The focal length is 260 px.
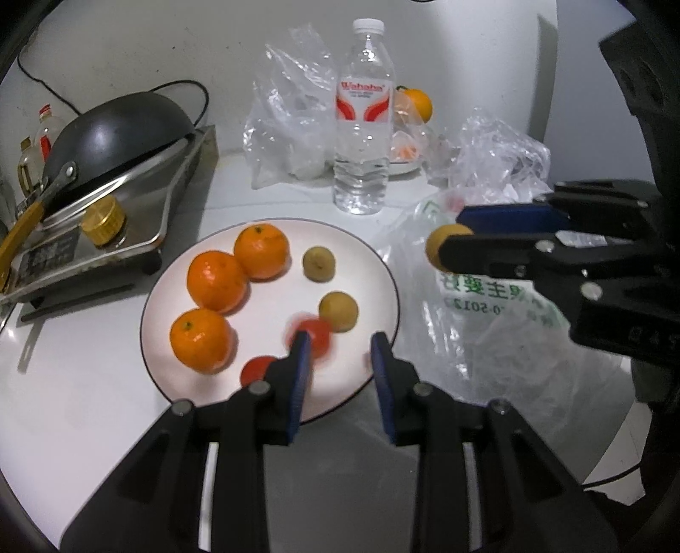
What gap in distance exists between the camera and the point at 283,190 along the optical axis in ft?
1.139

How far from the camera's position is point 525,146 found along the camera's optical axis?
0.228 meters

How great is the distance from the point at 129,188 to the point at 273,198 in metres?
0.187

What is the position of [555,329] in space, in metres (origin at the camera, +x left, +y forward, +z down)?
(-0.199, 0.173, 0.050)

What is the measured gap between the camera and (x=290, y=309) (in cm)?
18.4

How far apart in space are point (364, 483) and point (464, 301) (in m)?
0.160

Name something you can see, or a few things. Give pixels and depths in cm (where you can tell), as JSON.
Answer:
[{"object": "white worktop", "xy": [85, 408]}, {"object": "plate", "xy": [365, 251], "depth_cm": 19.8}]

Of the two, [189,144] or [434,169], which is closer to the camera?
[189,144]

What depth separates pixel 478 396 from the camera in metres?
0.137

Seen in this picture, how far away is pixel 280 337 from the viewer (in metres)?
0.166

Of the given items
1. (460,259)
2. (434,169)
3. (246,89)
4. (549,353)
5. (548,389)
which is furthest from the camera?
(246,89)

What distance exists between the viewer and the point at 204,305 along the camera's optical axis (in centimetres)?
15.7

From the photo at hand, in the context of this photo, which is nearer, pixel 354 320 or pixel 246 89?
pixel 354 320

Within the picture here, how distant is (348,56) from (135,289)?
1.021 ft

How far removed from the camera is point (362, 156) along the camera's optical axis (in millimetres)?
251

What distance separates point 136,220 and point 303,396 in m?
0.188

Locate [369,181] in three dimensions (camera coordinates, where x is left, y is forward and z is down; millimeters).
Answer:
(-35, 274, -103)

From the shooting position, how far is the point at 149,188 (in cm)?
19.0
